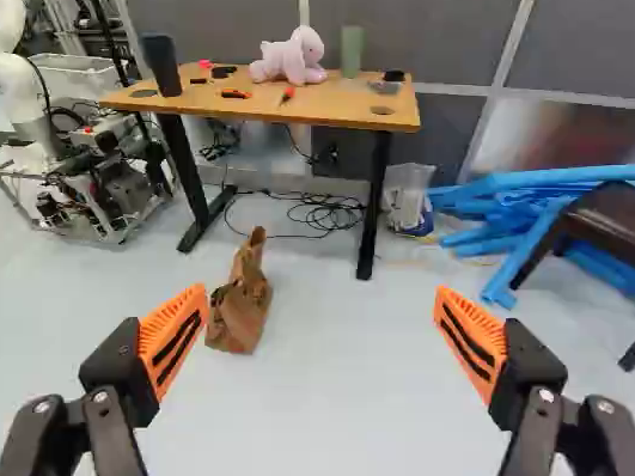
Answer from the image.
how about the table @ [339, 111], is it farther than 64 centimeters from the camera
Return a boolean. True
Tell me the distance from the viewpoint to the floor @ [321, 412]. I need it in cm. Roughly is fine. About 89 centimeters
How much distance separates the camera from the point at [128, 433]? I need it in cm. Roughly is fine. About 9 centimeters
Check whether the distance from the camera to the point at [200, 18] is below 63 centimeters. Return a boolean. False
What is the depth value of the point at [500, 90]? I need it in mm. About 1270 millimeters
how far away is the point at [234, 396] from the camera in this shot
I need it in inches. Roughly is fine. About 36 inches
